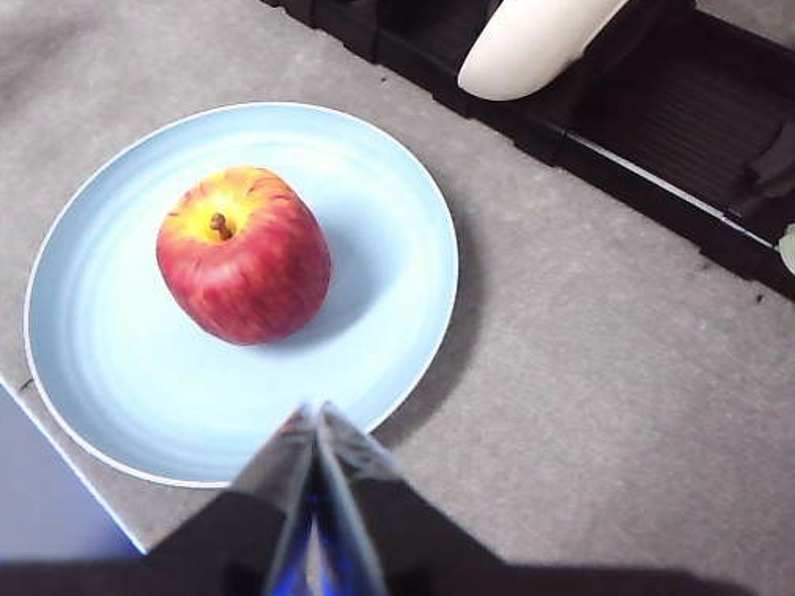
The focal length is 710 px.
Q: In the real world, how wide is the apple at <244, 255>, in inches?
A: 2.6 in
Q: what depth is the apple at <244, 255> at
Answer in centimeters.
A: 27.3 cm
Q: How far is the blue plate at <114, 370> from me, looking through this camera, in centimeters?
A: 32.8 cm
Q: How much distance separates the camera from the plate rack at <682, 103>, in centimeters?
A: 35.3 cm
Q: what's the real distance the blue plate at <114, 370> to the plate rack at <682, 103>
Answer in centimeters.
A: 30.5 cm
